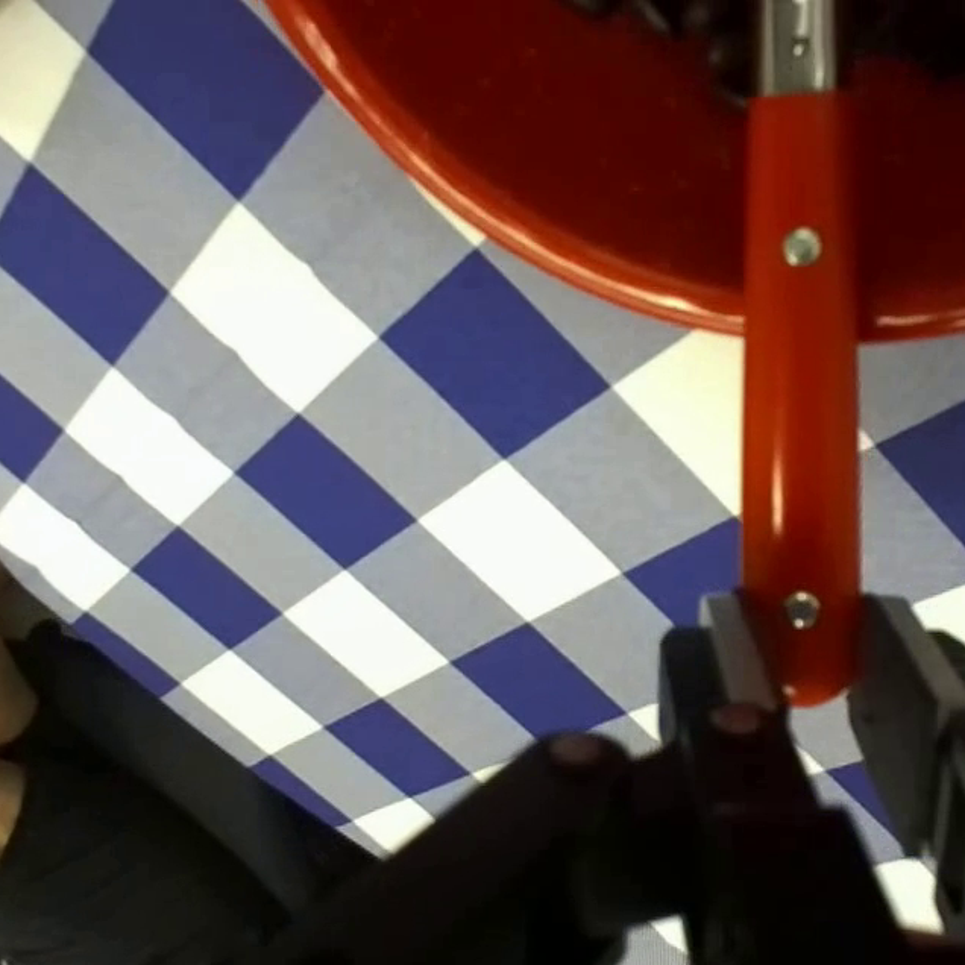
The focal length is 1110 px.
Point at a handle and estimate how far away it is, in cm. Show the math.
Location: (803, 308)
Edge pixels: (800, 94), (800, 704)
Size in pixels = 704 - 94 = 610 px
True size ≈ 8.8 cm
Depth = focal length × true size / size in pixels = 1110 × 8.8 / 610 = 16.0 cm
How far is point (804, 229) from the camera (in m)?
0.157
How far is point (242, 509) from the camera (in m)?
0.333
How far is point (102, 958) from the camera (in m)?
1.071
